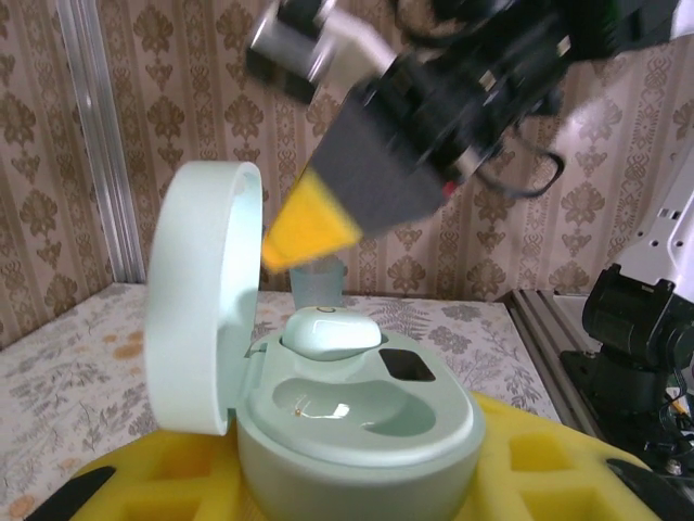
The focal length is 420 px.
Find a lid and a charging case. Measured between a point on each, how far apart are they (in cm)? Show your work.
Lid: pixel (203, 276), depth ≈ 5.0 cm
Charging case: pixel (388, 461), depth ≈ 5.2 cm
Difference across the image ≈ 3.2 cm
Depth difference = 5.2 − 5.0 = 0.2 cm
Distance = √(difference across the image² + depth difference²) = √(3.2² + 0.2²) = 3.2 cm
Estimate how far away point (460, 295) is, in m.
0.768
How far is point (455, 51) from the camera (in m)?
0.227
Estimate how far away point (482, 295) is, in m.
0.763
